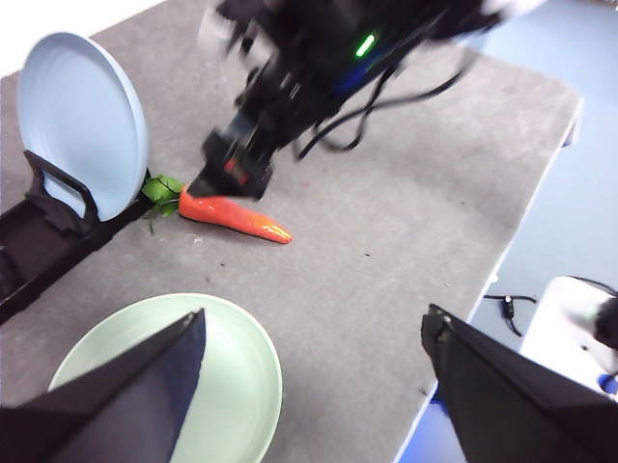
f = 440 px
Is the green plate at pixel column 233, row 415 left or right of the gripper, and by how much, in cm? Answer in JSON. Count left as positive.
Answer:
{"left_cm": 7.3}
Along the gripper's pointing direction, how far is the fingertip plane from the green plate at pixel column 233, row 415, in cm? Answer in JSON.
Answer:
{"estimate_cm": 19.1}
